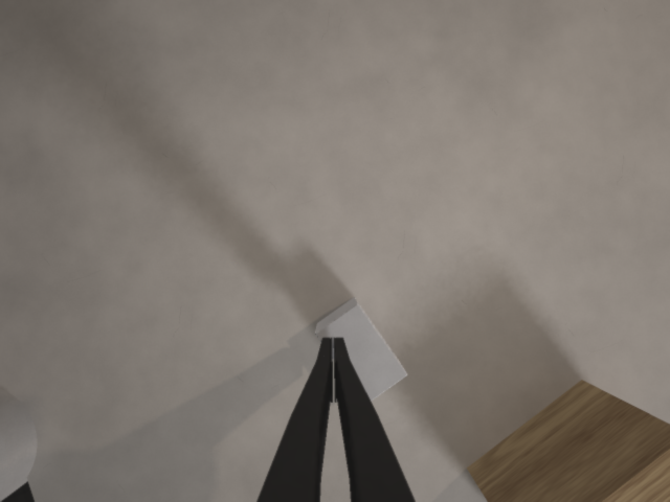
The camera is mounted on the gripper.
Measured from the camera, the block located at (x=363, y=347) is 16.4 cm away.
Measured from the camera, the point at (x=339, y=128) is 19.1 cm away.
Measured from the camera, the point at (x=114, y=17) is 19.0 cm away.
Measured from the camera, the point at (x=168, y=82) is 19.0 cm away.
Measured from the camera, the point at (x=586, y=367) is 19.0 cm away.
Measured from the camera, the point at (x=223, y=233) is 18.9 cm away.
